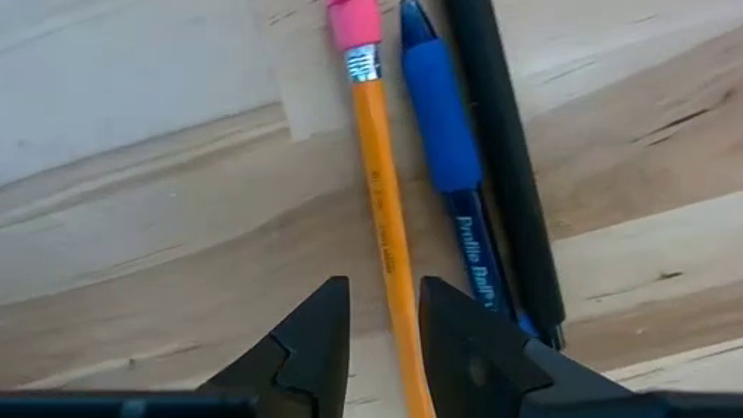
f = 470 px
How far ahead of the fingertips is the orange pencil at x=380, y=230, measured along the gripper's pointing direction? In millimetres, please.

10 millimetres

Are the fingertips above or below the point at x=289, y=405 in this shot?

above

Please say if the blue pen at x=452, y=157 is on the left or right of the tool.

right

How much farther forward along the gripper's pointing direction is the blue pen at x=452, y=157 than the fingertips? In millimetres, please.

12 millimetres

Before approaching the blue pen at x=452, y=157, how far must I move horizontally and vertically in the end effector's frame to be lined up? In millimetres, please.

14 millimetres to the right, 31 millimetres up

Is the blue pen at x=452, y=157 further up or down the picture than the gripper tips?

up

